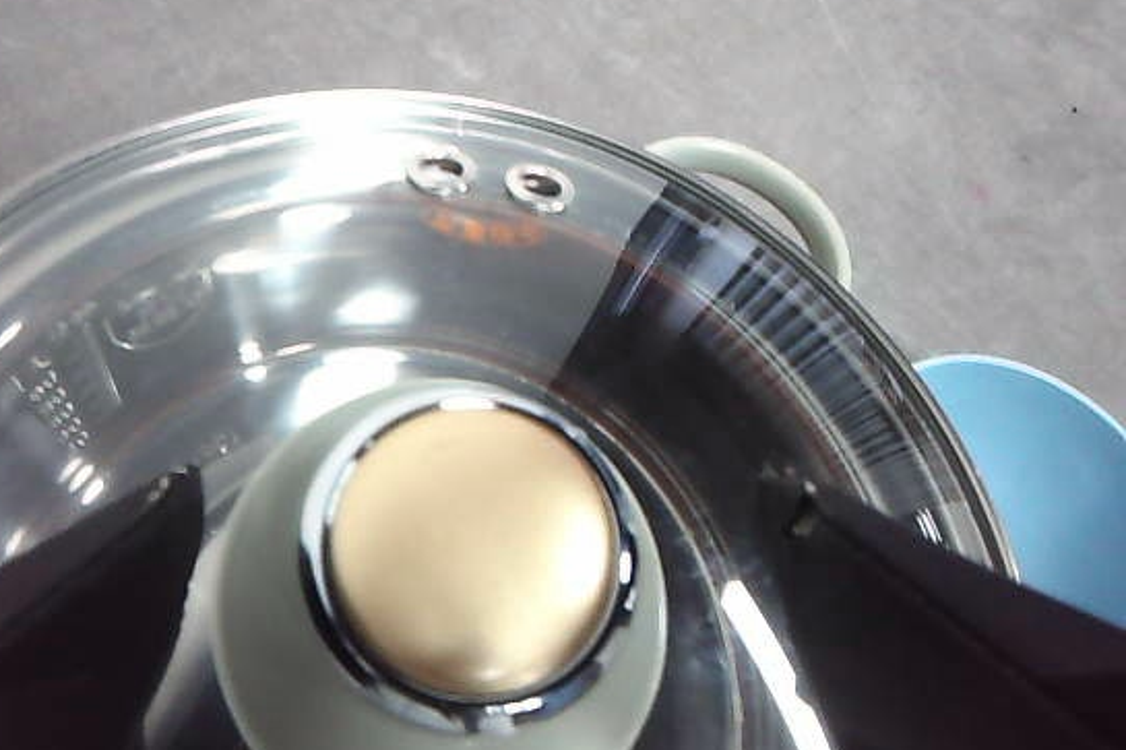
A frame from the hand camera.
How far should the jaws open to grab the round knob (millimeters)? Number only. 40
What distance separates the plate from the camera (millimeters)? Number only. 325
please estimate depth for the steamer side handle
Answer in millimeters. Number only. 262
Work out how far the plate located at (1046, 445) is from the steamer side handle located at (775, 184). Answer in millimeters. Number only. 153
